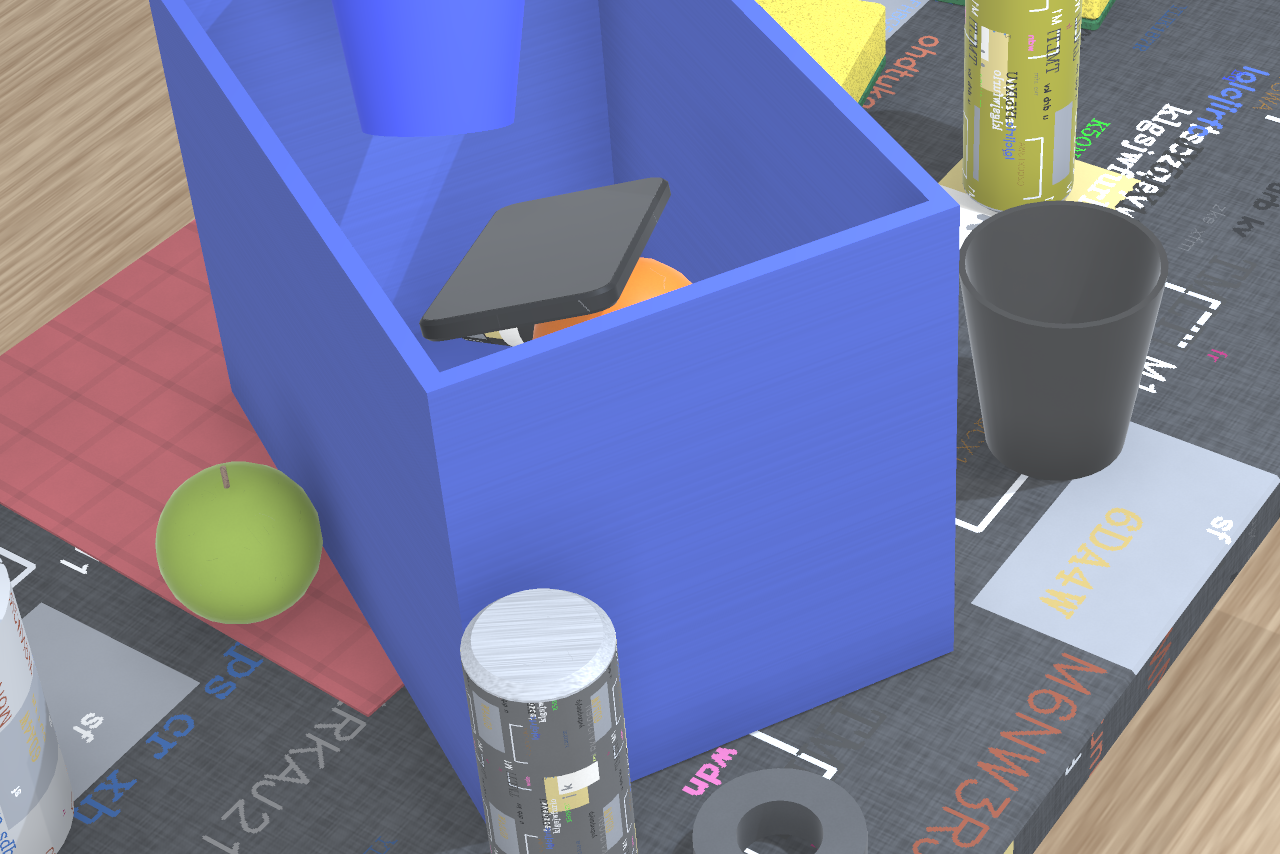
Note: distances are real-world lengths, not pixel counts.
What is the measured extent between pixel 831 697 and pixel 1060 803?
0.318ft

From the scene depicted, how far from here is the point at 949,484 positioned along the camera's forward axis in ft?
3.394

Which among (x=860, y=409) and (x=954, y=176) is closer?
(x=860, y=409)

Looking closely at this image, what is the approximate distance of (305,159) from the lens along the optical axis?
3.873ft

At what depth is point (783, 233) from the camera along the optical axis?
109.1 centimetres

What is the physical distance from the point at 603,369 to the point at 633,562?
9.2 cm

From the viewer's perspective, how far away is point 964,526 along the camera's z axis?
115.1cm

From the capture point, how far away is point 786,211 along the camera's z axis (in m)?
1.080

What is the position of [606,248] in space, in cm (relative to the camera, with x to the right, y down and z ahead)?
(-1.3, -6.7, 103.0)

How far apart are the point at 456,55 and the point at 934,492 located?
0.823 ft

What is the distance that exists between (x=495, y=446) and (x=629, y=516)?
7.0 cm

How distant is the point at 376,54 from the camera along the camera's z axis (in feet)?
3.519

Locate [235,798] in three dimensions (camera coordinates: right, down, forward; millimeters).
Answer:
(-156, 143, 1062)

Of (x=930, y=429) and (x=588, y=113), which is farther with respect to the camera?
(x=588, y=113)

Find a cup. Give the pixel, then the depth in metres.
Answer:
[1056, 370], 1.117 metres

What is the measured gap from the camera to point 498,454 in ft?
3.028

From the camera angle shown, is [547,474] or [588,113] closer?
[547,474]

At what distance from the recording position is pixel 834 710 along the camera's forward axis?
1077 mm
